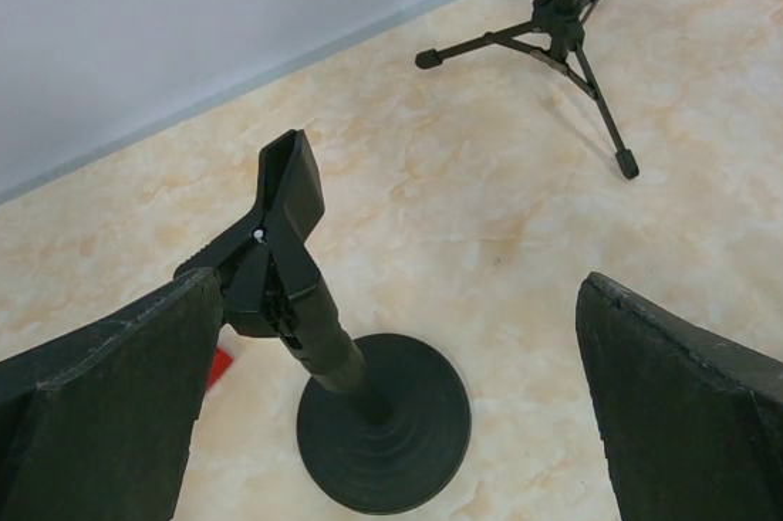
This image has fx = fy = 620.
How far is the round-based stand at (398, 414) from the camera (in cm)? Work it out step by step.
True span ≈ 10.6 cm
Edges: (319, 486), (450, 367)
Span in pixels = sqrt((450 - 319)^2 + (486 - 367)^2) = 177 px
Depth = focal length * true span / span in pixels = 620 * 10.6 / 177 = 37.1 cm
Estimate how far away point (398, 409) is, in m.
0.38
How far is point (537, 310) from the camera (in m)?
0.41
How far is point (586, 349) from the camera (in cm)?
14.0
